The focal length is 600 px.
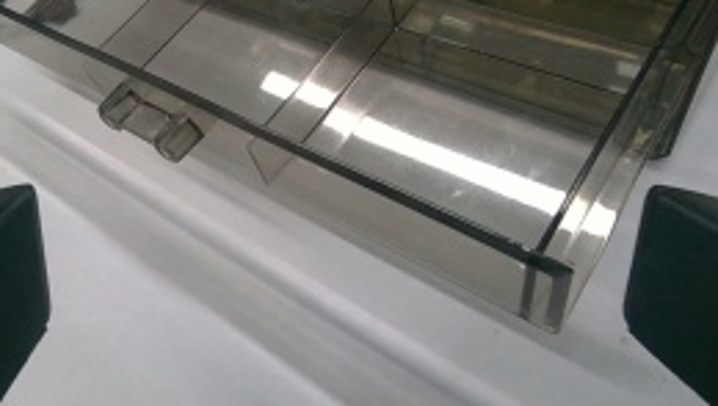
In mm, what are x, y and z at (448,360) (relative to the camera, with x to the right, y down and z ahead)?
(22, 40, 162)

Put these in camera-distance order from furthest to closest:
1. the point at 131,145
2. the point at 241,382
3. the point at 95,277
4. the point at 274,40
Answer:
the point at 274,40, the point at 131,145, the point at 95,277, the point at 241,382

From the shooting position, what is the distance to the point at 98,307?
180mm

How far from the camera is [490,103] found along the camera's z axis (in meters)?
0.212

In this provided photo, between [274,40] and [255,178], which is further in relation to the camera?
[274,40]

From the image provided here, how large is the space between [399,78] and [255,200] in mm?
72

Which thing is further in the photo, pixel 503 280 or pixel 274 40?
pixel 274 40

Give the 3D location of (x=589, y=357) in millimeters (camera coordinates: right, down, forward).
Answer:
(56, 38, 159)

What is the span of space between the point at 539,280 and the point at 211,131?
8.8 cm

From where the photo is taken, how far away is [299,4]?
23.0cm

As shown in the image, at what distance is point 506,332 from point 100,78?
14.3 cm

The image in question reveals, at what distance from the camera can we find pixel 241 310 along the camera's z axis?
6.89 inches

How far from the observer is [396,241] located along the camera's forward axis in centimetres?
14.4

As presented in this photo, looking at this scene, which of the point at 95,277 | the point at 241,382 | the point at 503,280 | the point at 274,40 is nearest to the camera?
the point at 503,280

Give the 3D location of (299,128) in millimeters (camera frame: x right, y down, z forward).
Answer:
(-22, -27, 215)

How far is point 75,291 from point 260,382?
7.0cm

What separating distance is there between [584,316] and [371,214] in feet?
0.220

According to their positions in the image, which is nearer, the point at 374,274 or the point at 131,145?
the point at 374,274

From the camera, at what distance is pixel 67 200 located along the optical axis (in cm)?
20.7

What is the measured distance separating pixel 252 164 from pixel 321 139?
5.6cm

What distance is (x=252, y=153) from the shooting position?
152 mm

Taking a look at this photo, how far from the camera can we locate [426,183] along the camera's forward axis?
195 millimetres

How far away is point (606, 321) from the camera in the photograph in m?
0.164
